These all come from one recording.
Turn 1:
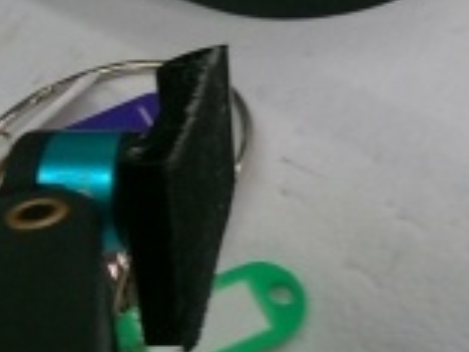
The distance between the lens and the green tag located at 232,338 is 16.1 centimeters.
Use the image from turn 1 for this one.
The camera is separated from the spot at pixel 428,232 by 16.8 centimeters.
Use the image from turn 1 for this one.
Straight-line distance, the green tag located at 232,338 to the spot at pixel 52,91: 11.4 centimeters.
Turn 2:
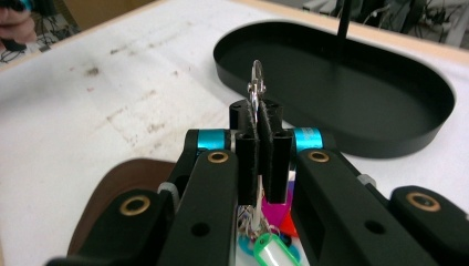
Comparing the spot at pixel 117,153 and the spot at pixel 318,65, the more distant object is the spot at pixel 318,65.
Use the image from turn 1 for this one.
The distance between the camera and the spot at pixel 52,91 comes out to 23.0 centimeters.
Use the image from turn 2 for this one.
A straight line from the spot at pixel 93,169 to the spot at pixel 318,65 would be 31.4 centimeters long.
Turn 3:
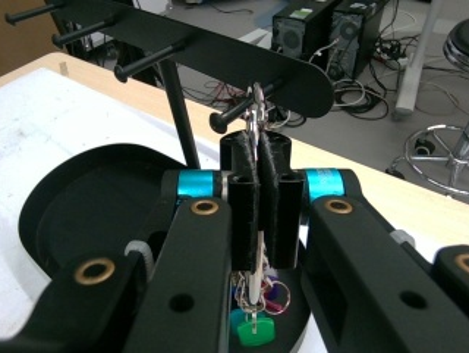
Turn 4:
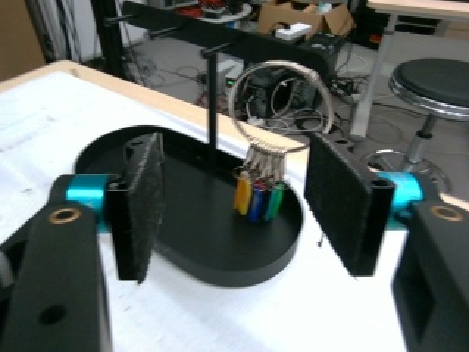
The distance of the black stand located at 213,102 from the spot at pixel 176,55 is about 220.7 centimeters.
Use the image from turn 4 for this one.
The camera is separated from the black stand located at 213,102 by 35.3 centimeters.
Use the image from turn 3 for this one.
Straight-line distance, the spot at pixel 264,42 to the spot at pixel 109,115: 142.9 centimeters.
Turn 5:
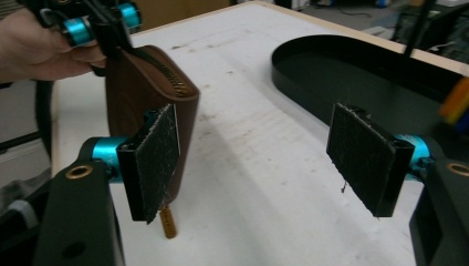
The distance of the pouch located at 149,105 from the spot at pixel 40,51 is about 13.4 centimeters.
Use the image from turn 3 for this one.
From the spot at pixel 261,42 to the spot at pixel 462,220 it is 158.0 centimeters.
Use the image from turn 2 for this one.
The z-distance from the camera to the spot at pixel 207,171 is 6.6 centimeters.
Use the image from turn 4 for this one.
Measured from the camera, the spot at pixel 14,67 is 168.8 centimeters away.
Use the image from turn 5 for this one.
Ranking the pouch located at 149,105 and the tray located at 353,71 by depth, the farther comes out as the tray.
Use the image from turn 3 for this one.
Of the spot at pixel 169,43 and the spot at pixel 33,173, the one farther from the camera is the spot at pixel 33,173.
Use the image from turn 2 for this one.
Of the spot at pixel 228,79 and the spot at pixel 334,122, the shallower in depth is the spot at pixel 334,122.
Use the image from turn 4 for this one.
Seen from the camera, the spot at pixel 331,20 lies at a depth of 215.2 centimeters.
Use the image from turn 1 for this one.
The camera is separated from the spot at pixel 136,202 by 8.1 centimeters.
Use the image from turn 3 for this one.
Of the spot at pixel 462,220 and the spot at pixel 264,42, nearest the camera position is the spot at pixel 462,220.
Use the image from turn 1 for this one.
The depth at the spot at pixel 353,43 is 21.2 centimeters.
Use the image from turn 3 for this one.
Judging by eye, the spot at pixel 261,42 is 169.2 centimeters from the camera.
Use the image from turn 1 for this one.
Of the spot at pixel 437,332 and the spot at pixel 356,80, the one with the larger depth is the spot at pixel 356,80.
